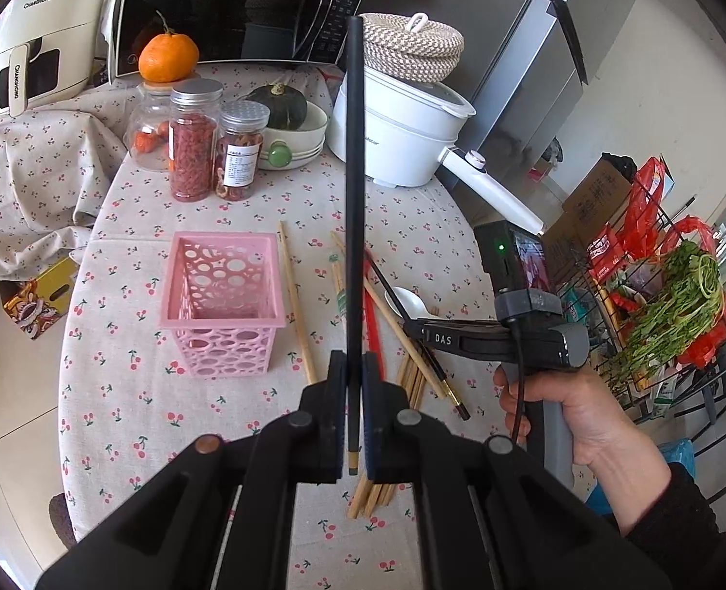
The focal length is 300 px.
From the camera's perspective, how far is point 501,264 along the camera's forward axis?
19.1cm

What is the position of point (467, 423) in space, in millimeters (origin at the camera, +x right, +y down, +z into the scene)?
(112, 137, 283)

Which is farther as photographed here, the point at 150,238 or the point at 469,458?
the point at 150,238

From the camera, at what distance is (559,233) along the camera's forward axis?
0.96 metres

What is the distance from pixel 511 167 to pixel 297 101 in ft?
2.62

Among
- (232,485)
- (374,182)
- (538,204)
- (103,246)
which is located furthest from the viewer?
(538,204)

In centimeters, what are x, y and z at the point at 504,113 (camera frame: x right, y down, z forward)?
(30.1, -37.8, 48.9)

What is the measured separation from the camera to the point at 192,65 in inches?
9.78

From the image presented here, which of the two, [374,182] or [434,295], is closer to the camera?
[434,295]

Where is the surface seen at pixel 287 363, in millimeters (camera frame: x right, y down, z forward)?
(-68, 62, 258)

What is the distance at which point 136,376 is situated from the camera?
0.19 metres

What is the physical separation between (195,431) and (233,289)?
0.12 meters

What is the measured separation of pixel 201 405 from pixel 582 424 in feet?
0.95

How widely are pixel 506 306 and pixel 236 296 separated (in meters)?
0.21

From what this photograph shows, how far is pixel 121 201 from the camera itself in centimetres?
27.1

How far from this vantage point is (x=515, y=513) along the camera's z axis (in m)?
0.04

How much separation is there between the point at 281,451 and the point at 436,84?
1.918 ft

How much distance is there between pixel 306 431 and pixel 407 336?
257mm

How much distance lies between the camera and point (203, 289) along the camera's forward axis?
223mm

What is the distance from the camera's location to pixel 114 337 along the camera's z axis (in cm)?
19.9

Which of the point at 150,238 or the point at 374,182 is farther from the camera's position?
the point at 374,182

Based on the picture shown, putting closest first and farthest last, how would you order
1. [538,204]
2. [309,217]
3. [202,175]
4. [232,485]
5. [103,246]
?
[232,485]
[103,246]
[202,175]
[309,217]
[538,204]

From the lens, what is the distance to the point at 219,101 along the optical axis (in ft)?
0.78
